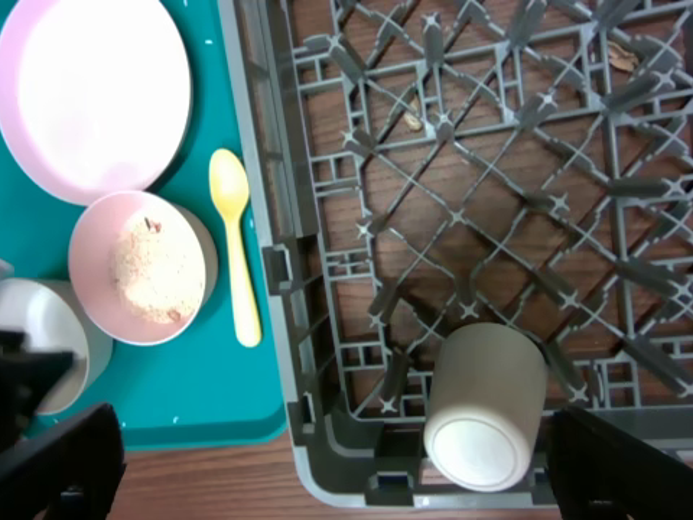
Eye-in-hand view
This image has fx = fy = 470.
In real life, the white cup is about 0.103 m long.
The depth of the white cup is 0.249 m.
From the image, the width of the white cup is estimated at 0.061 m.
